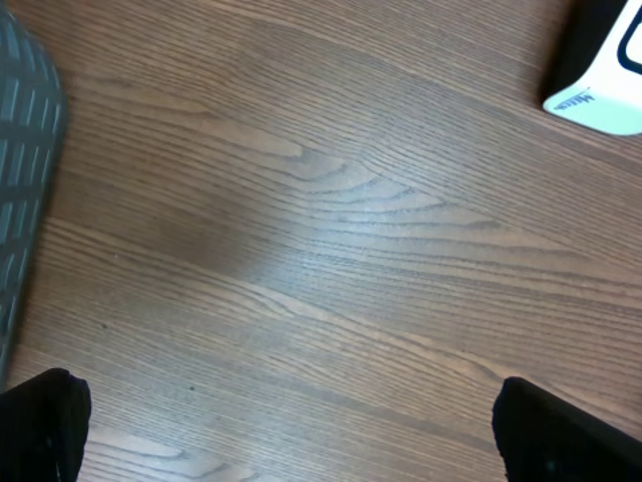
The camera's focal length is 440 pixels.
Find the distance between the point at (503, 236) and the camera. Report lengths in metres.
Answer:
0.398 m
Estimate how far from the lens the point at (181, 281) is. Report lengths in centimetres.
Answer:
35.6 cm
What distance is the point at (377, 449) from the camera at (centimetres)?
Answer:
40.2 cm
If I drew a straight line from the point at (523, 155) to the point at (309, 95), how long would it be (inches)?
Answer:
7.7 in
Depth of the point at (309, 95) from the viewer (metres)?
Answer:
0.357 m
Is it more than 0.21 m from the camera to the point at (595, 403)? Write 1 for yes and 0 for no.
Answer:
1
